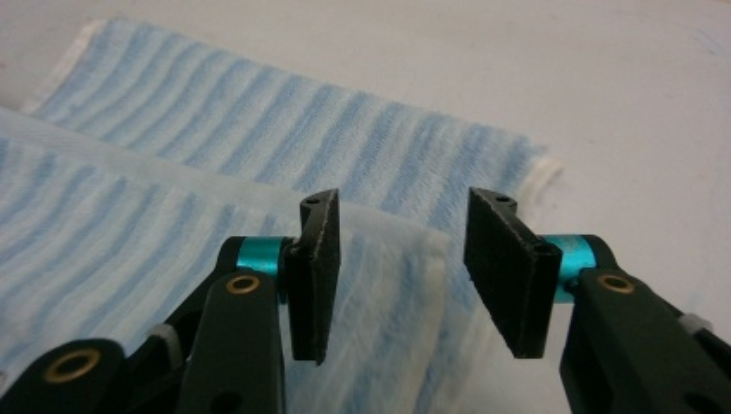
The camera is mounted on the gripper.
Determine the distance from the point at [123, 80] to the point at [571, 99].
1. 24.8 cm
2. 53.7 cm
1

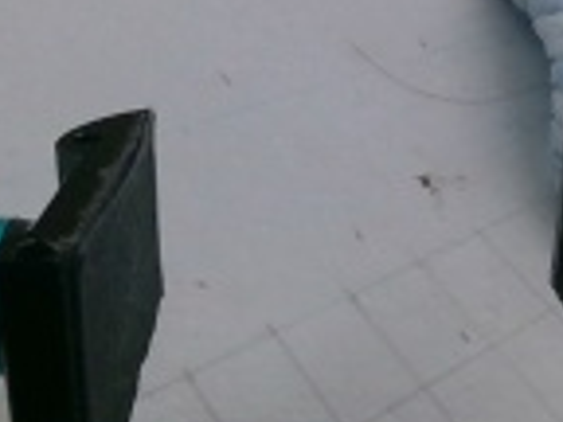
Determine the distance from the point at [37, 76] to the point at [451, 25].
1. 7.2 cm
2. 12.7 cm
2

